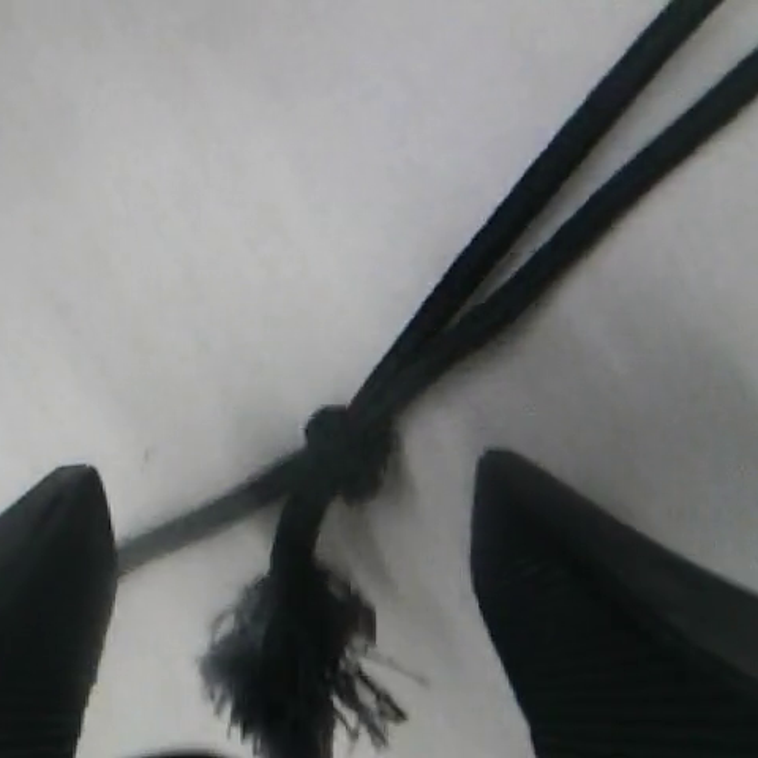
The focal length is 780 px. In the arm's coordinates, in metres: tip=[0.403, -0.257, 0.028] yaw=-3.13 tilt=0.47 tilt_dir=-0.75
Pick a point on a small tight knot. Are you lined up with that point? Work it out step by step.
Small tight knot: pixel (333, 447)
Where the gripper would land: (365, 486)
Offset right in the image ≈ -0.006 m
Offset up in the image ≈ 0.009 m
Image right, in the arm's axes = (cos(yaw), sin(yaw)) = (cos(-3.13), sin(-3.13)) = (-1.000, -0.012)
Image up, in the arm's axes = (-sin(yaw), cos(yaw)) = (0.012, -1.000)
Move = offset right × image right + offset up × image up = -0.006 × (-1.000, -0.012) + 0.009 × (0.012, -1.000) = (0.006, -0.009) m
New position = tip + move = (0.403, -0.257) + (0.006, -0.009) = (0.409, -0.266) m
Distance to move = √(0.006² + (-0.009)²) = 0.011 m
Lined up (within 0.02 m)? 0.011 < 0.02, so yes
